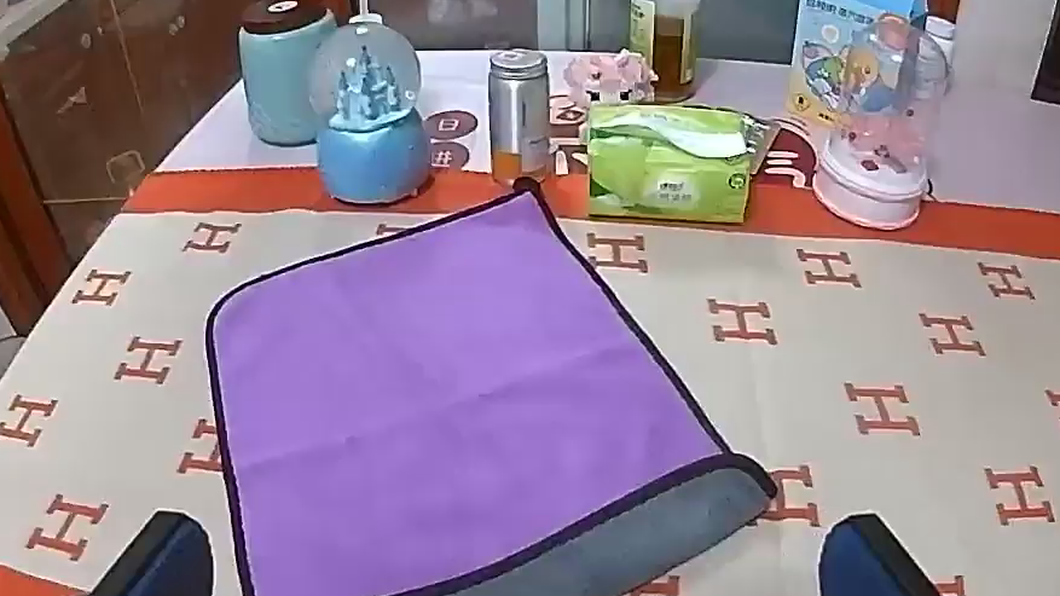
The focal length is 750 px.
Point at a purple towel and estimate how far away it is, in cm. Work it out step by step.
Pixel: (441, 412)
Edges: (230, 516), (667, 362)
Size in pixels = sqrt((667 - 230)^2 + (516 - 362)^2) = 463 px
Real size: about 29.6 cm
Depth = focal length * real size / size in pixels = 750 * 29.6 / 463 = 47.9 cm
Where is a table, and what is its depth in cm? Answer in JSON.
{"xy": [937, 364], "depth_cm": 48.2}
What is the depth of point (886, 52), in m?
0.565
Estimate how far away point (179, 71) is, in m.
1.038
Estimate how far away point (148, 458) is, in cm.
44.5
